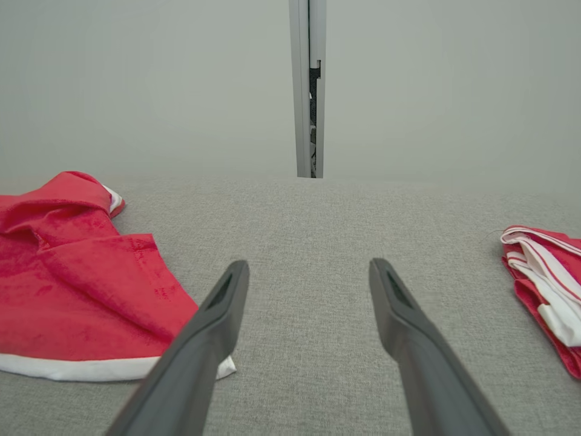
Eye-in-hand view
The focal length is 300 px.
(1) Camera distance of the surface at (17, 344)?
Solution: 18.6 centimeters
(2) Which sits closer to the camera, the surface at (118, 114) or the surface at (62, 247), in this frame?
Solution: the surface at (62, 247)
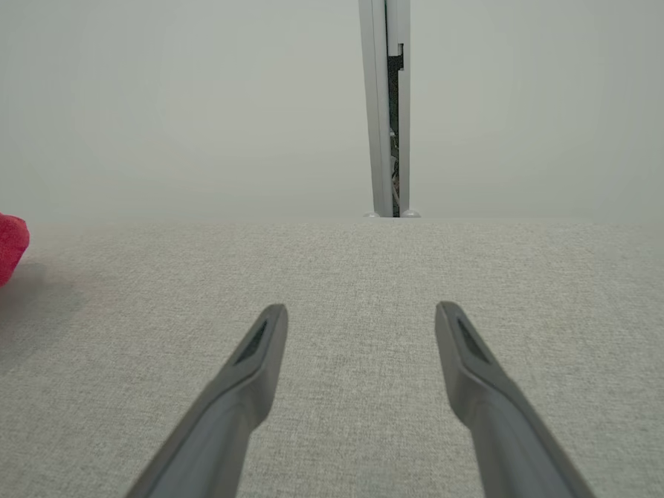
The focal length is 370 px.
(3) Camera distance of the surface at (454, 425)?
Solution: 16.3 centimeters
(4) Which sits closer to the camera, the surface at (433, 47) or the surface at (317, 464), in this frame?
Solution: the surface at (317, 464)
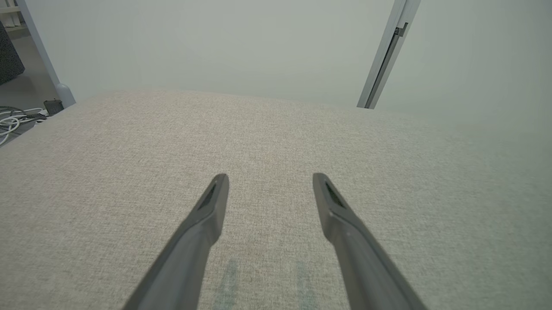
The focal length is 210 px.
(5) Camera distance of the surface at (255, 125)?
Solution: 29.5 centimeters
(6) Which sits closer to the camera, the surface at (89, 221) or the surface at (218, 94), in this frame?
Solution: the surface at (89, 221)
